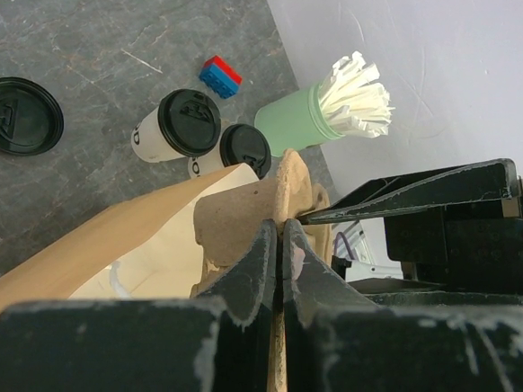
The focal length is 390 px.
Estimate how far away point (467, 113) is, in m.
0.740
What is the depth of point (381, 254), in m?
0.955
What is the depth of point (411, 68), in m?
0.772
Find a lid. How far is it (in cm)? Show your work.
Pixel: (18, 121)
Edges: (17, 77), (17, 154)
Size in pixels = 154 − 77 = 77 px
Real size ≈ 8.9 cm
Depth = focal length × real size / size in pixels = 390 × 8.9 / 77 = 45.1 cm
